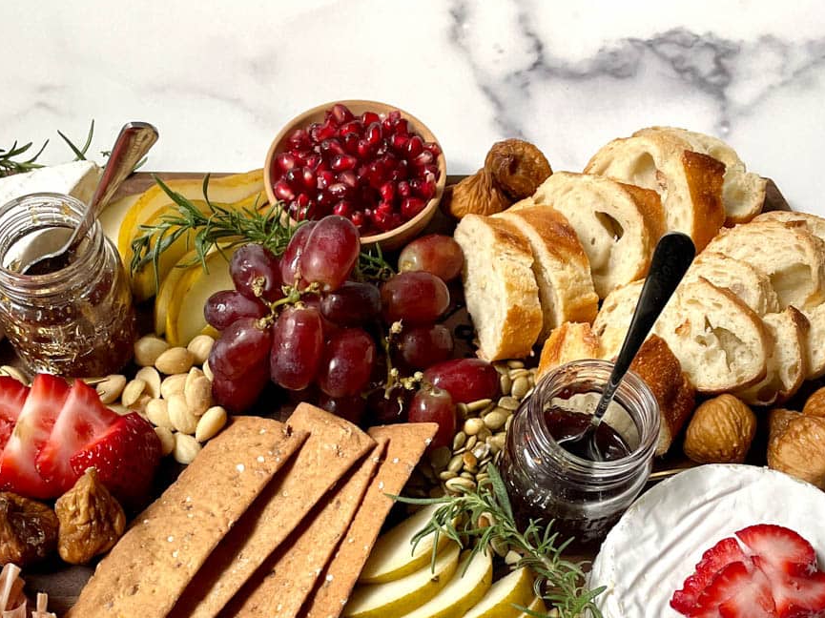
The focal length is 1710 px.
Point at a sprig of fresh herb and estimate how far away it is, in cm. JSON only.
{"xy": [561, 601], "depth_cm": 62.3}
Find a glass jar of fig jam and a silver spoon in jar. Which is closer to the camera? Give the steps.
Glass jar of fig jam: at (61, 297), depth ≈ 66.3 cm
Silver spoon in jar: at (637, 332), depth ≈ 58.8 cm
Comparison: 58.8 < 66.3
Closer to the camera: silver spoon in jar
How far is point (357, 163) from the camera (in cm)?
72.3
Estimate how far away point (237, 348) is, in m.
0.660
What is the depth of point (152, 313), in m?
0.730
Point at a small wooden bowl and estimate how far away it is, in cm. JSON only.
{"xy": [360, 108], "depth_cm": 75.4}
